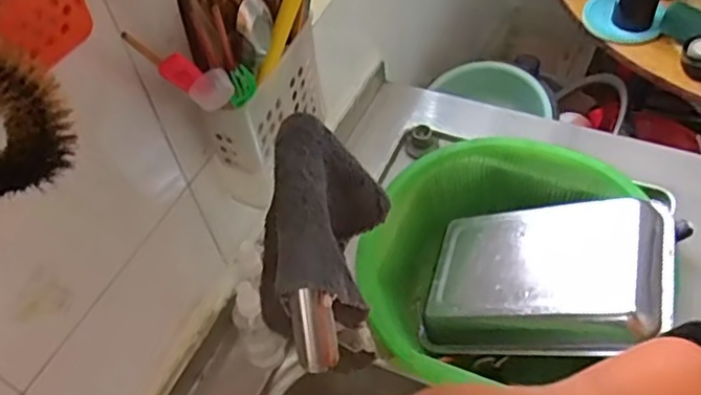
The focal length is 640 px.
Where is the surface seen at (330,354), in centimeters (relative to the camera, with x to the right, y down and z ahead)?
(-1.1, 9.1, 37.5)

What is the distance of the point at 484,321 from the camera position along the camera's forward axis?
2.379ft

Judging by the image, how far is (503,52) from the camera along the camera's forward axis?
1.497 m

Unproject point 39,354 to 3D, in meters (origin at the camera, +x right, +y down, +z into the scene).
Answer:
(-0.235, 0.119, 0.504)

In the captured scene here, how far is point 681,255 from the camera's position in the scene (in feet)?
2.360

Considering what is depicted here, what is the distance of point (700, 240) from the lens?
0.721m

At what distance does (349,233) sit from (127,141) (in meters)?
0.381

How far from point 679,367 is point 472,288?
461mm

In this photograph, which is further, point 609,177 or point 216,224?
point 609,177

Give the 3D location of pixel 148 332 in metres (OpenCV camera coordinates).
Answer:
(-0.201, 0.135, 0.657)

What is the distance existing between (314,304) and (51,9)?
24.6cm

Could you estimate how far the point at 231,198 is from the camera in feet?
2.181

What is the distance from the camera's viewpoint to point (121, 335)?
642 mm

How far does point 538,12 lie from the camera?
144.0cm

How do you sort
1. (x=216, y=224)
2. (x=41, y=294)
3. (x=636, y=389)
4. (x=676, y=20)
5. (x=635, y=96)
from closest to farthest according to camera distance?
(x=636, y=389), (x=41, y=294), (x=216, y=224), (x=676, y=20), (x=635, y=96)

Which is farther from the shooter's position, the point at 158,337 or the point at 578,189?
the point at 578,189

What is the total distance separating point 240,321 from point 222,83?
24.2 centimetres

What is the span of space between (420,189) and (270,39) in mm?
356

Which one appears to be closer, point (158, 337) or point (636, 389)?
point (636, 389)

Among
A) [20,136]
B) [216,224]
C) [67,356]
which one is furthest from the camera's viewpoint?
[216,224]

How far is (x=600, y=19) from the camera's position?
3.032ft

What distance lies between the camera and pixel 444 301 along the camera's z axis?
2.539ft

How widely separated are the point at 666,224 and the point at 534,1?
855 millimetres
